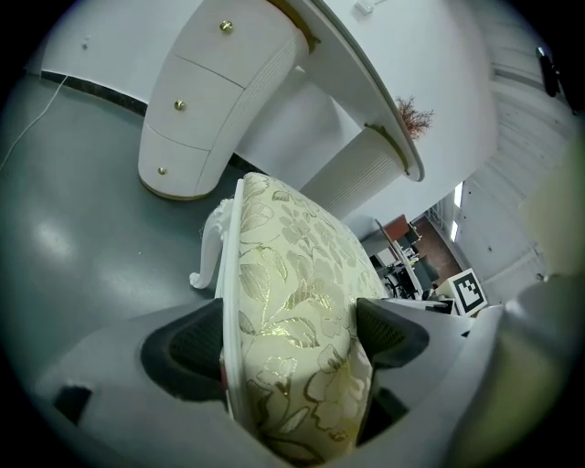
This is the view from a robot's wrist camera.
Which one is closer up, the surface at (417, 282) or the surface at (220, 171)? The surface at (220, 171) is nearer the lens.
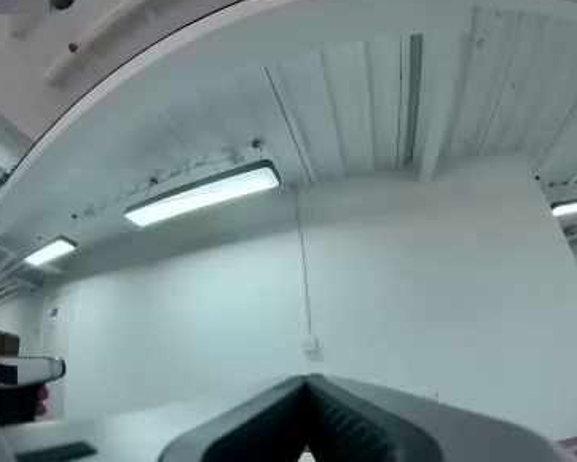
Which one is closer up, the surface at (300, 91) or the surface at (404, 185)? The surface at (300, 91) is nearer the lens.
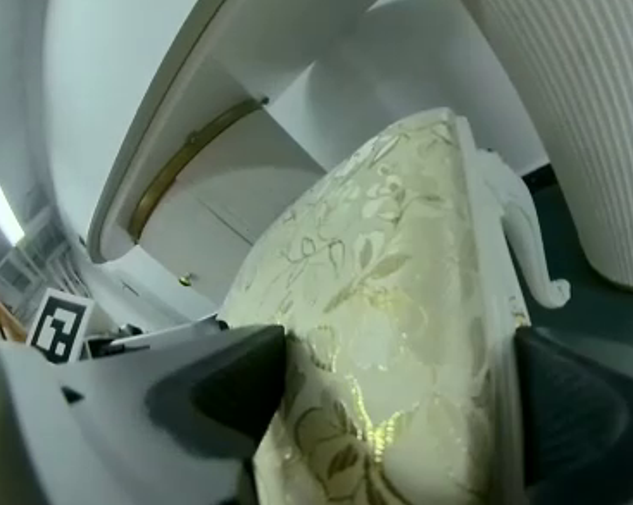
Which one is closer up, the surface at (376, 124) or the surface at (300, 62)? The surface at (300, 62) is nearer the lens.
